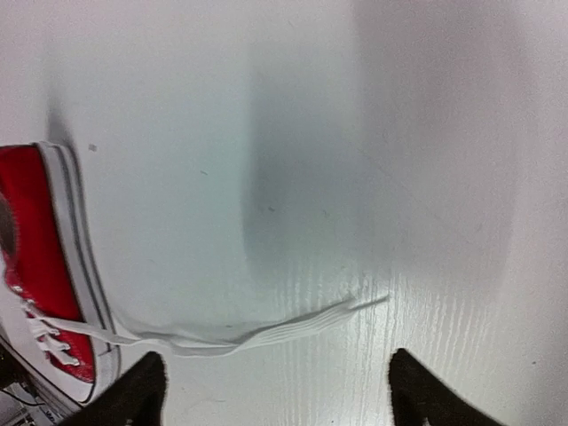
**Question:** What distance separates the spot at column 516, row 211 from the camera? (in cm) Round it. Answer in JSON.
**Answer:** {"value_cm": 11}

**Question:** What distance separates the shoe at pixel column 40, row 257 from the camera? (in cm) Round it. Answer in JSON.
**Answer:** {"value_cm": 17}

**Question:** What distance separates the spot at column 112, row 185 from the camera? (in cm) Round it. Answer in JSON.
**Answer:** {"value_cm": 19}

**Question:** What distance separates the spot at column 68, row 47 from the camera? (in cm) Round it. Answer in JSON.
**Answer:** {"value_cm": 19}

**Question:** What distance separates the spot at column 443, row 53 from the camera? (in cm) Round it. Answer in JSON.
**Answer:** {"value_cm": 10}

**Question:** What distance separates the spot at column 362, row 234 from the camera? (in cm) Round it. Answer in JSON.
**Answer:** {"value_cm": 13}

